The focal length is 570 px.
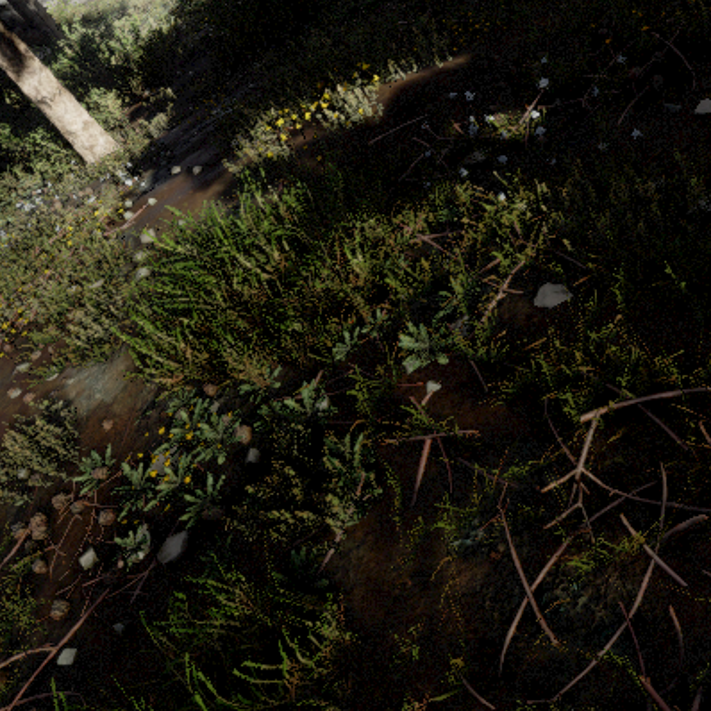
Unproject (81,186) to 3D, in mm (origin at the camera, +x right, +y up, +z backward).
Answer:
(-2844, 1793, -6138)

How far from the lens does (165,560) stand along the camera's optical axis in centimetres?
235

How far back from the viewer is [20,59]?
5363 mm

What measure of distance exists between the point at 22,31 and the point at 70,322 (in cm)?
977

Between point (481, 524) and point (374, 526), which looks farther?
point (374, 526)

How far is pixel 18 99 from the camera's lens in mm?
10949

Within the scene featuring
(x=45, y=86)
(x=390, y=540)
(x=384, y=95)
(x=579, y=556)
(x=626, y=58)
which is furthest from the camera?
(x=45, y=86)

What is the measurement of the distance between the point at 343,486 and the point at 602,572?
36.7 inches

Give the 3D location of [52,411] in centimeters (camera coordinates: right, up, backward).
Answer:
(-161, -28, -329)

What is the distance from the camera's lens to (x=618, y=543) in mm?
1391

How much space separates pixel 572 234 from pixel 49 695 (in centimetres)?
254

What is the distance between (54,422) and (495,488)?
2.54 metres

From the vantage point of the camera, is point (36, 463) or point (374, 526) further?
point (36, 463)

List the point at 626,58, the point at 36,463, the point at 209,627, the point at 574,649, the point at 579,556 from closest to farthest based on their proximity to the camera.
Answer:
the point at 574,649, the point at 579,556, the point at 209,627, the point at 626,58, the point at 36,463

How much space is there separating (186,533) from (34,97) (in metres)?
5.18

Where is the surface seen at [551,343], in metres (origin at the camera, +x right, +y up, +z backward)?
(0.64, 0.04, -1.80)

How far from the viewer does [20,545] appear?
2968mm

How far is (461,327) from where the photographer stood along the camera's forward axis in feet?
6.92

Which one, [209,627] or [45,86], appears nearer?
[209,627]

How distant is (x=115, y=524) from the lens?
8.85ft

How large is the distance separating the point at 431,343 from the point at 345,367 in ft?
1.41

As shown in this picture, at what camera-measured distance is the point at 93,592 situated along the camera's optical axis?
2520 mm

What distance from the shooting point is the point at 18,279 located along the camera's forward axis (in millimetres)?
4775
